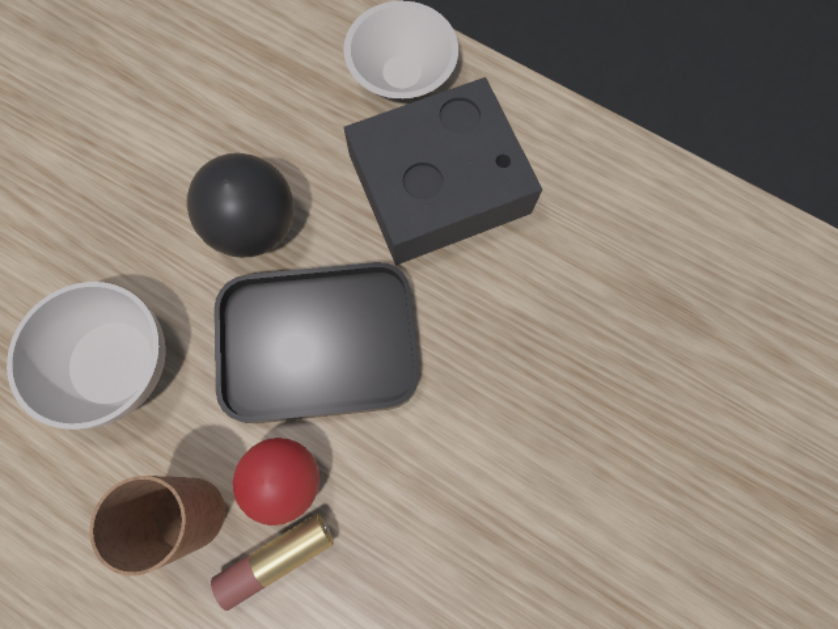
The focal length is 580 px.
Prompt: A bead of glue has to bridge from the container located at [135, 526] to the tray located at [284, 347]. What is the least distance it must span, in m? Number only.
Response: 0.041

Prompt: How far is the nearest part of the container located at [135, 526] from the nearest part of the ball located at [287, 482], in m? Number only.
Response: 0.014

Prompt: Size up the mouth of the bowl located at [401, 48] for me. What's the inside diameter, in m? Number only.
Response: 0.072

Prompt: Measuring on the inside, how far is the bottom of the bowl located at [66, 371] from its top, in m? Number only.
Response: 0.033

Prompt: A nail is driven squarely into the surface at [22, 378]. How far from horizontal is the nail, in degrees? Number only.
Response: 7

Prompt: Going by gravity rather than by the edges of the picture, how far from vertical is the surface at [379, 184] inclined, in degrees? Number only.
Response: 90

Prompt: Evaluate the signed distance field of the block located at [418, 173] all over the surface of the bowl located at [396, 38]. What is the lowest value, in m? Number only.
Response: 0.008

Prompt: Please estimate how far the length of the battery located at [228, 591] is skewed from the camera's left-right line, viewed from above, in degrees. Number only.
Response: 31

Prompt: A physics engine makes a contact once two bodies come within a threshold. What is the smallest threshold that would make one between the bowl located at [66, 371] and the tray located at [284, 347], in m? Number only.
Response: 0.029

